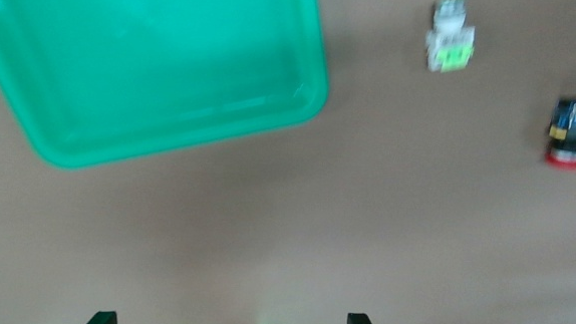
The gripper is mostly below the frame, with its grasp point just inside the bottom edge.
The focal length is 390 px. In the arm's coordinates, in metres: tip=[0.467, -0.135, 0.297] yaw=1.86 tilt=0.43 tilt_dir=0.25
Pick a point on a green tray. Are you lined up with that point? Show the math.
Green tray: at (128, 42)
Going straight down, the gripper lands at: (251, 93)
Gap right in the image ≈ -0.125 m
Gap up in the image ≈ 0.057 m
Image right, in the arm's axes = (cos(yaw), sin(yaw)) = (cos(1.86), sin(1.86)) = (-0.285, 0.958)
Image up, in the arm's axes = (-sin(yaw), cos(yaw)) = (-0.958, -0.285)
Move = gap right × image right + gap up × image up = -0.125 × (-0.285, 0.958) + 0.057 × (-0.958, -0.285) = (-0.019, -0.136) m
Goal = tip + move = (0.467, -0.135) + (-0.019, -0.136) = (0.448, -0.271) m
Length of the move = √((-0.019)² + (-0.136)²) = 0.137 m
Lined up (within 0.02 m)? 0.137 ≥ 0.02, so no
